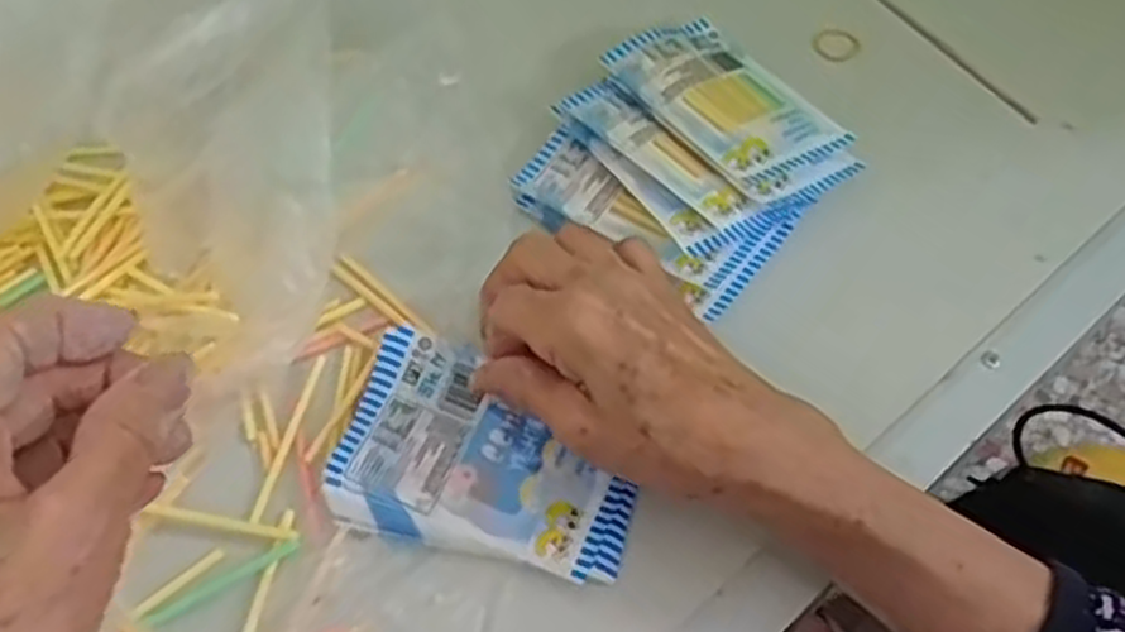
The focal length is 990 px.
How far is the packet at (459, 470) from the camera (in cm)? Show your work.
Endpoints: (342, 434), (626, 540)
Actual span ~ 11.4 cm
Apparent span = sqrt((626 - 342)**2 + (540 - 434)**2) = 303 px
Distance from the camera = focal length * actual span / apparent span = 990 * 11.4 / 303 = 37.2 cm
